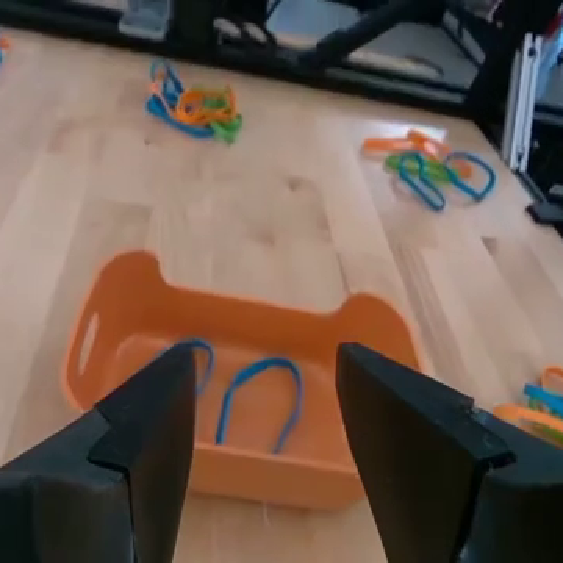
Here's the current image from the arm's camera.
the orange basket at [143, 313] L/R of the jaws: Left
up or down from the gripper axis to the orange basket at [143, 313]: Down
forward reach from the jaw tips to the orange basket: 153 mm
